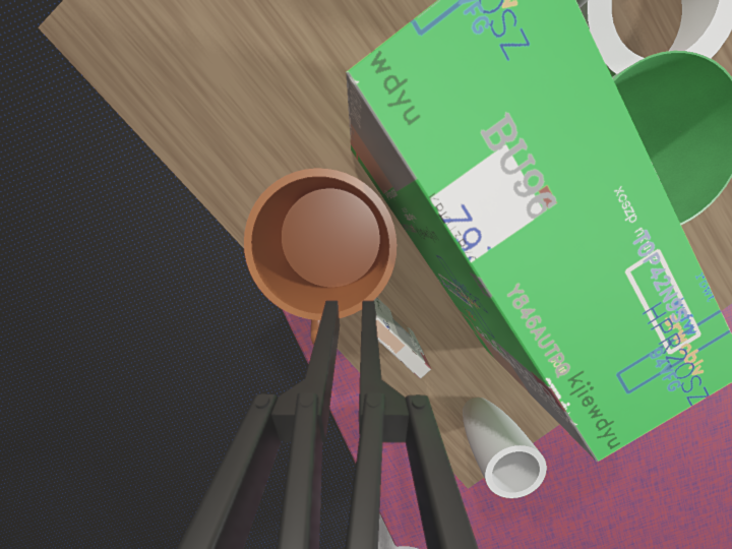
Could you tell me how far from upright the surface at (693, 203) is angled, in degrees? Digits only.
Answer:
5
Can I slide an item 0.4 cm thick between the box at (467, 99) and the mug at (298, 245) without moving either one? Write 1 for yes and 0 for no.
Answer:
1
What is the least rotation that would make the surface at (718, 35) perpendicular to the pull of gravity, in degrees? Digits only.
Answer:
0
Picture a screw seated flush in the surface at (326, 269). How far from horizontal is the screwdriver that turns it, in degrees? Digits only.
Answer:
90
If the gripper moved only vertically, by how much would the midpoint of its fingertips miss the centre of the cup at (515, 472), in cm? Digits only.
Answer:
17.9
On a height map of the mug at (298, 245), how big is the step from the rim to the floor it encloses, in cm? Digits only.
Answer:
6.9
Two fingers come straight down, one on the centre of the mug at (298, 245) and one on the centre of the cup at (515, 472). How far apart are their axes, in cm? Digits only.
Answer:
21.4
